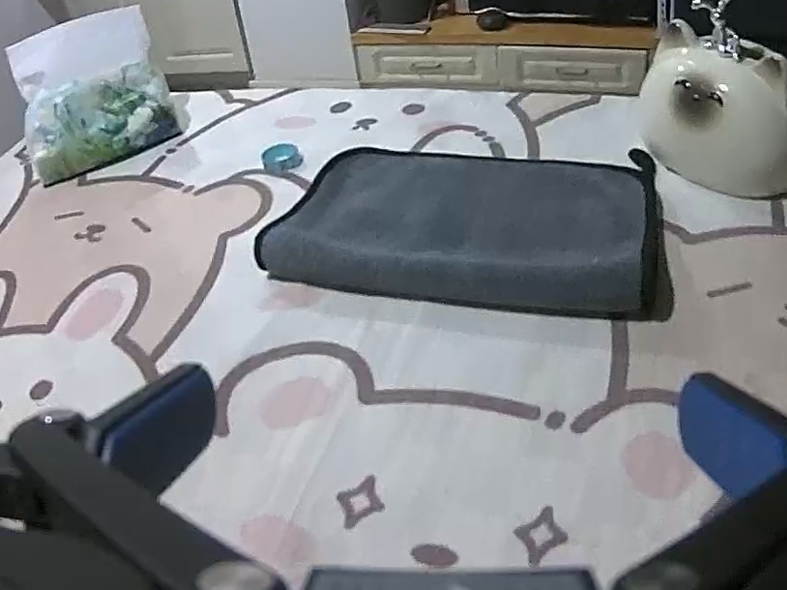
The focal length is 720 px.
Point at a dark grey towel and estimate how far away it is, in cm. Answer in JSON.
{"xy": [538, 236], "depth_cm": 53.8}
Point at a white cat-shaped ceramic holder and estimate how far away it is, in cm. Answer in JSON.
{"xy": [731, 114], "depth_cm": 54.4}
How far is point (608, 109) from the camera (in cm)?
71.9
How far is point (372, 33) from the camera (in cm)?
240.1
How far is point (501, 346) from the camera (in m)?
0.464
